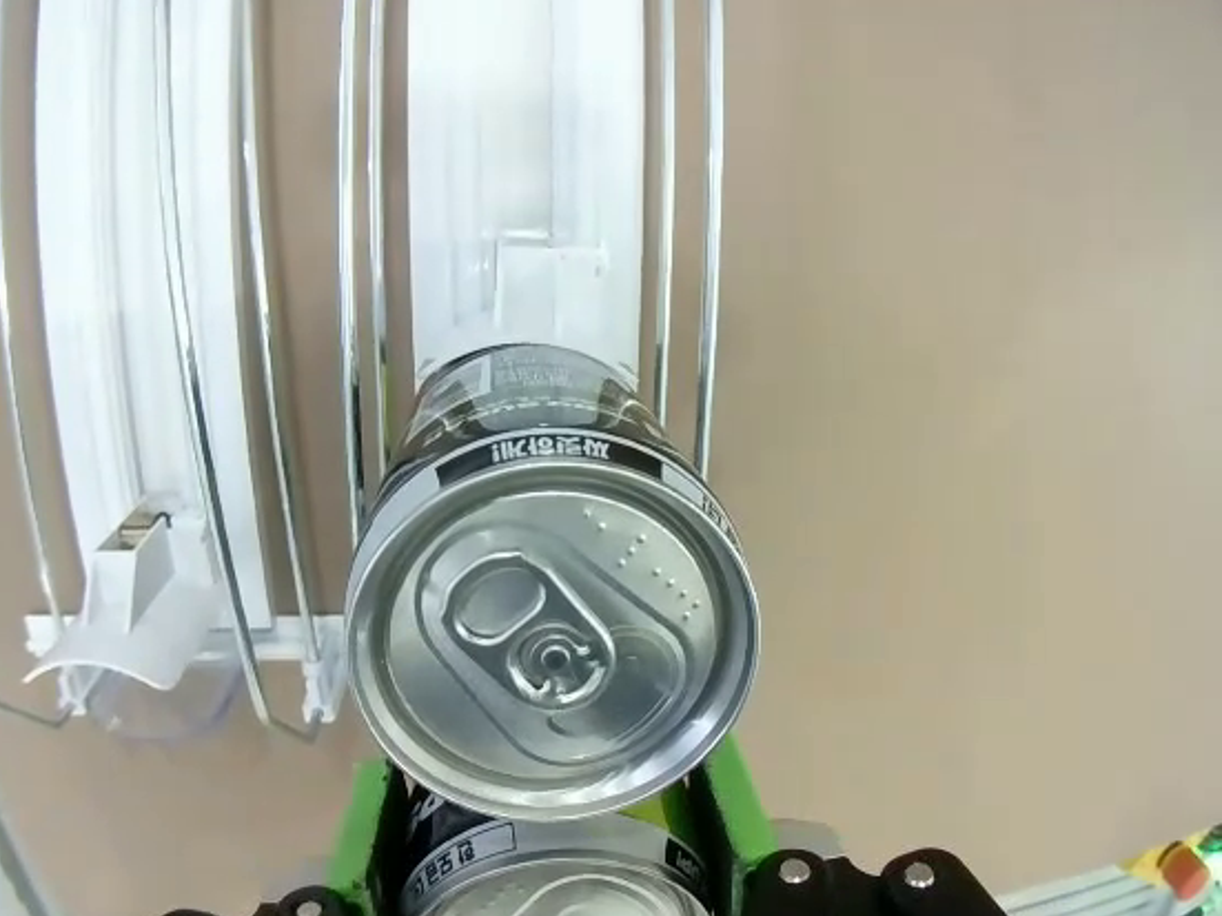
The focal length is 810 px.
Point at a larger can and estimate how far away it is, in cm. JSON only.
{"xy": [553, 611], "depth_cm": 10.1}
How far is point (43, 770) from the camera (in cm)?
29.0
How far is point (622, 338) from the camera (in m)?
0.230
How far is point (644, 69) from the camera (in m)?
0.201
